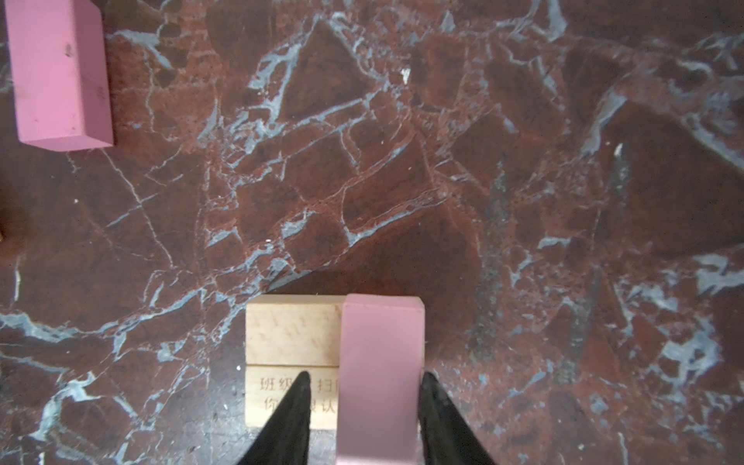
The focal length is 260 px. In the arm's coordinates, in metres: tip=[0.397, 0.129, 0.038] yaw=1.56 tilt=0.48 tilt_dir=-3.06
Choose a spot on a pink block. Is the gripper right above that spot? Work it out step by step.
Pink block: pixel (380, 374)
Spot straight below the gripper: (359, 384)
Offset right in the picture ~ 0.008 m
Offset up in the picture ~ 0.005 m
Picture right, in the arm's axes = (cos(yaw), sin(yaw)) = (cos(1.56), sin(1.56)) = (0.011, 1.000)
Picture up, in the arm's axes = (-sin(yaw), cos(yaw)) = (-1.000, 0.011)
Move = offset right * picture right + offset up * picture up = 0.008 * (0.011, 1.000) + 0.005 * (-1.000, 0.011) = (-0.005, 0.008) m
New position = tip + move = (0.397, 0.129) + (-0.005, 0.008) = (0.392, 0.137) m
Distance to move = sqrt((-0.005)**2 + 0.008**2) = 0.009 m
Lined up (within 0.02 m)? 0.009 < 0.02, so yes
